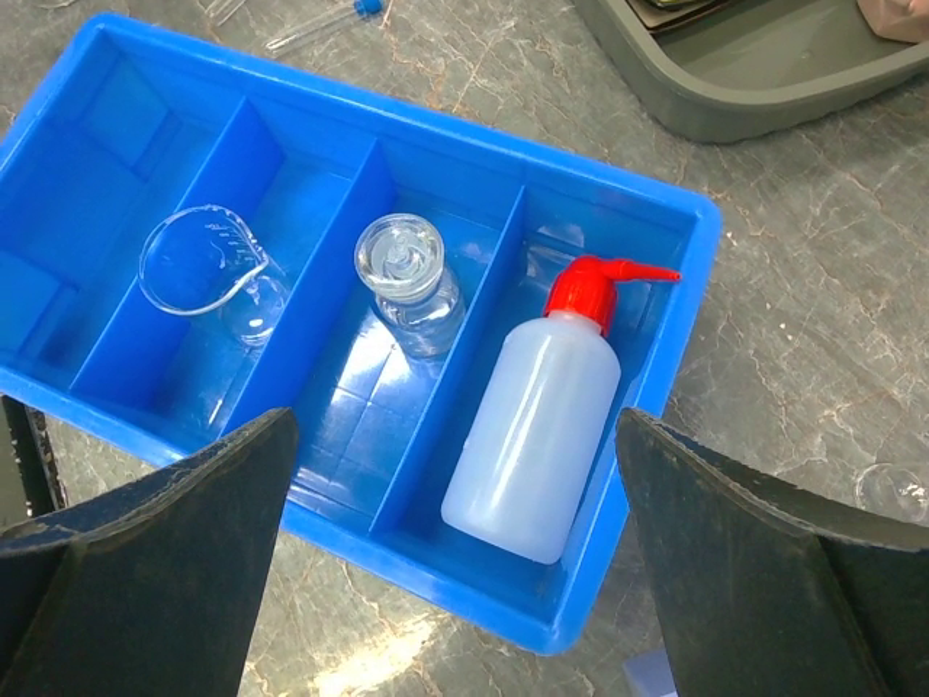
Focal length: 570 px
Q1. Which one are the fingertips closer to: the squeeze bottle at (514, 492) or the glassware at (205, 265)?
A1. squeeze bottle

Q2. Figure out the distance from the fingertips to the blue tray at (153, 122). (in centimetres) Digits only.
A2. 32.4

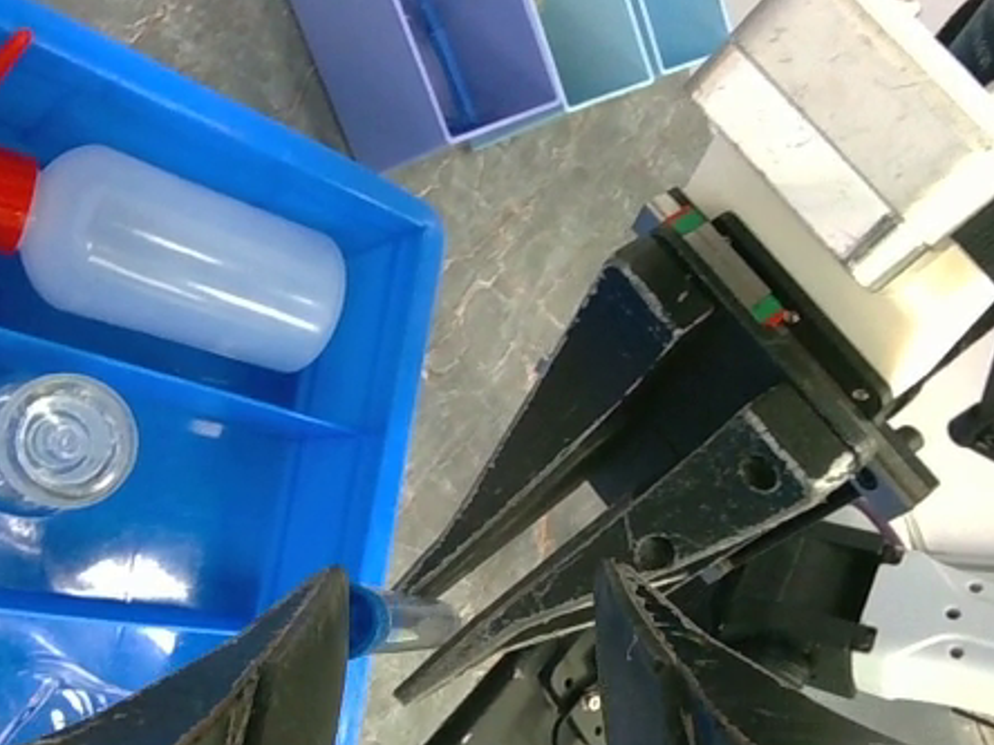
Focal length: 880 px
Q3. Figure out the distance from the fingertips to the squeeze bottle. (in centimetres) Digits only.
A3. 20.8

